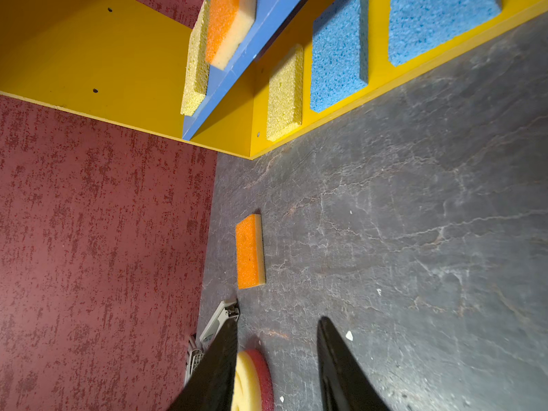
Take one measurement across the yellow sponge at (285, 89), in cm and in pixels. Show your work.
Actual span ≈ 12.2 cm
Edge pixels: (283, 135), (288, 53)
Span in the image = √((288 - 283)² + (135 - 53)²) = 82 px
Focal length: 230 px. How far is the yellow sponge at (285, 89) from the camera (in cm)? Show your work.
Depth = focal length × actual span / span in the image = 230 × 12.2 / 82 = 34.2 cm
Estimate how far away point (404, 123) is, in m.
0.221
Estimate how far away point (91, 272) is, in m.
0.576
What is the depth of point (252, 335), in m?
0.400
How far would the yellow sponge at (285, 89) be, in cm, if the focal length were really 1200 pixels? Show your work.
Depth = focal length × actual span / span in the image = 1200 × 12.2 / 82 = 178.5 cm
